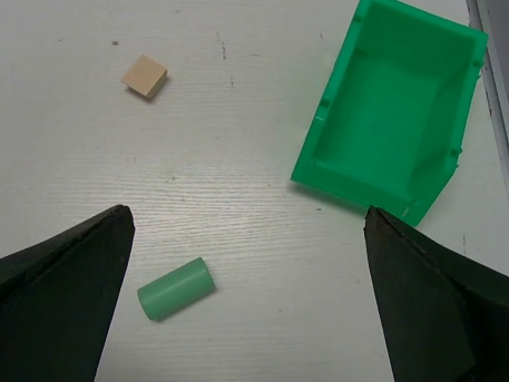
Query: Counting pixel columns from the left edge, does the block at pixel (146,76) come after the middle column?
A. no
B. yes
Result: A.
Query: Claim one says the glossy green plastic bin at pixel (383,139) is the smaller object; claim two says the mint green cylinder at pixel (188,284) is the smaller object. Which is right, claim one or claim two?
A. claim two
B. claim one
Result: A.
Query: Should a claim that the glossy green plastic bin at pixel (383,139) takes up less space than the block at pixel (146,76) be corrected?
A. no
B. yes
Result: B.
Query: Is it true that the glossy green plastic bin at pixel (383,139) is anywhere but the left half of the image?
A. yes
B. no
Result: A.
